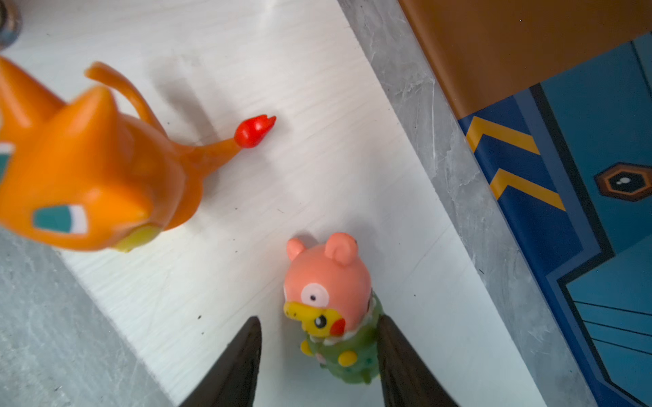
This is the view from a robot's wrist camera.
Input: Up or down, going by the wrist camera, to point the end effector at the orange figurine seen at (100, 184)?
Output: up
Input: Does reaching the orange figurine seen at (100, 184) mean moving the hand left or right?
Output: left
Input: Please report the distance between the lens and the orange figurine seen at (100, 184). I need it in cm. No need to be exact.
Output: 5 cm
